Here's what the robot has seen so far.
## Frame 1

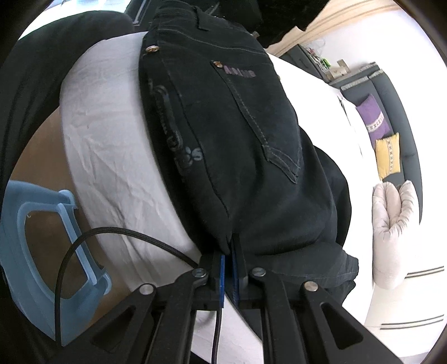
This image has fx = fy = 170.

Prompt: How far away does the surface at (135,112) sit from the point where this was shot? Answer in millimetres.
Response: 97

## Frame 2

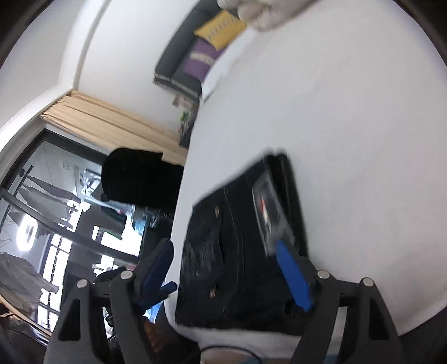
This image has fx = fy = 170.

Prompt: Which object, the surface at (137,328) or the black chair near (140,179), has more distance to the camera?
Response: black chair near (140,179)

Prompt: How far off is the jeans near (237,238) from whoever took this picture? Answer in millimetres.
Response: 196

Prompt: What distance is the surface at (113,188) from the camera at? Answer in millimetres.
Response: 1235

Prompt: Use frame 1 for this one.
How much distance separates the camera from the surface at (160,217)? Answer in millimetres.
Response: 101

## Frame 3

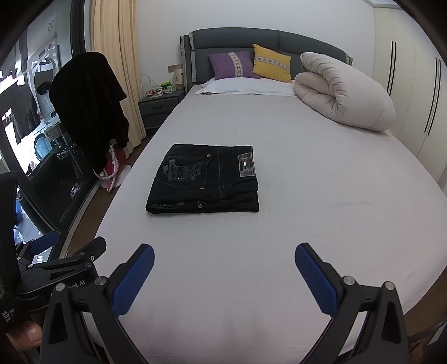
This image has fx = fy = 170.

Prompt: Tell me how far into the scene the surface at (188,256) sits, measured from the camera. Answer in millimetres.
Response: 283

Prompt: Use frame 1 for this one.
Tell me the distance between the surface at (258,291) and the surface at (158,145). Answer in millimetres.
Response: 100

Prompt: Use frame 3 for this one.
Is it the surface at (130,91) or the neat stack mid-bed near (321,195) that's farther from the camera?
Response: surface at (130,91)

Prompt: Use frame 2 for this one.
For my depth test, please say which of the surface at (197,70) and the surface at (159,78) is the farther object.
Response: surface at (159,78)

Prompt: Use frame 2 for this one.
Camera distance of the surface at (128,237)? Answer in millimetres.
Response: 2326

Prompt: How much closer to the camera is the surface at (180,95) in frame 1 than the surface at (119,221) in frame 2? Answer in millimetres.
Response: 2096

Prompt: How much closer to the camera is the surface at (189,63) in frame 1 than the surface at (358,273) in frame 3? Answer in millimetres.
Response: 111

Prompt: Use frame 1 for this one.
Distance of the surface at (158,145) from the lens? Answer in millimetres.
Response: 102

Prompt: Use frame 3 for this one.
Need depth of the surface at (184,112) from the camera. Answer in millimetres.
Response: 845

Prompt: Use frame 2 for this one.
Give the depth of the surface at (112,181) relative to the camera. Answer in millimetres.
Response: 1231

